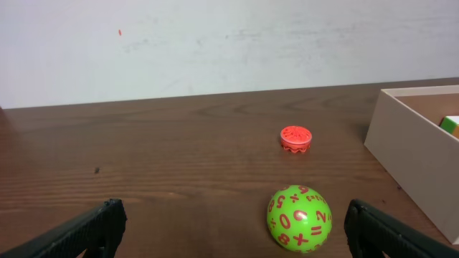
the way the ball at x=300, y=218 has to move sideways to be horizontally centred in the shot: left.
the depth move for the orange disc at x=295, y=139 to reach the ball at x=300, y=218, relative to the camera, is closer
best vertical move in the frame to get away from the ball at x=300, y=218: up
Side of the orange disc at x=295, y=139 the gripper is on (as seen in the image): left
